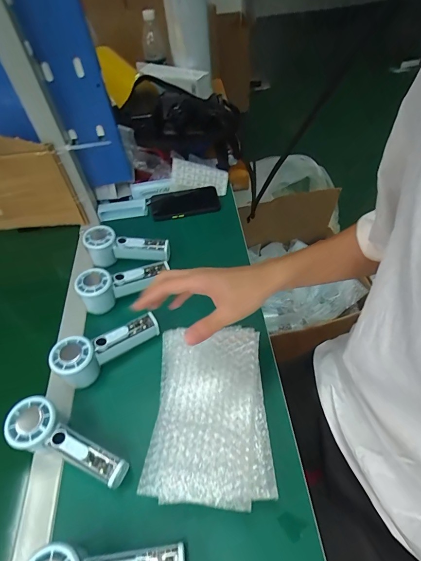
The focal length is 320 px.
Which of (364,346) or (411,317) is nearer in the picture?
(411,317)

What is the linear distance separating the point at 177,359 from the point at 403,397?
0.910ft

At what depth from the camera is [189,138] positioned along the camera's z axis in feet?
2.354

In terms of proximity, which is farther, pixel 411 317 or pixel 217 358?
pixel 217 358

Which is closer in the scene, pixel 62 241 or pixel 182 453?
pixel 182 453

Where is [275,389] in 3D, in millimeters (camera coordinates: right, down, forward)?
(92, 155, 454)

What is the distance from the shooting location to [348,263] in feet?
1.303

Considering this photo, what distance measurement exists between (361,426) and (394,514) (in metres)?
0.101

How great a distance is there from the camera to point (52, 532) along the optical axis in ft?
1.180

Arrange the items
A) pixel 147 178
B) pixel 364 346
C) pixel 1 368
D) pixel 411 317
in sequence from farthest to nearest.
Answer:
1. pixel 1 368
2. pixel 147 178
3. pixel 364 346
4. pixel 411 317

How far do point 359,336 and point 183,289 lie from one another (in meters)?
0.202

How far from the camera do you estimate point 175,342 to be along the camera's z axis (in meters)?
0.478

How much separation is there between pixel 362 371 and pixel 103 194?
61.0 cm

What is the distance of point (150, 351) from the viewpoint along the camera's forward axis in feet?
1.659

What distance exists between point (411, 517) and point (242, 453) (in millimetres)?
172

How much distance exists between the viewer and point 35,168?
555 mm

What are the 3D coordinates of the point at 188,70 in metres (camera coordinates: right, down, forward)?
(-0.060, -0.583, 0.889)

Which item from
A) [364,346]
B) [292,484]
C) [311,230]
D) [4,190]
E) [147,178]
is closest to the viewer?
[364,346]

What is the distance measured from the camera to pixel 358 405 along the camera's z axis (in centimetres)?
43.9

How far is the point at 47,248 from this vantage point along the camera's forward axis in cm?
76.5

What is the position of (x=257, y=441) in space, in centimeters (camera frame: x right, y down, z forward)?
(5.7, 19.7, 39.3)

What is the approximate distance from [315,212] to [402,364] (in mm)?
896

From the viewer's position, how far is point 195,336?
1.120ft
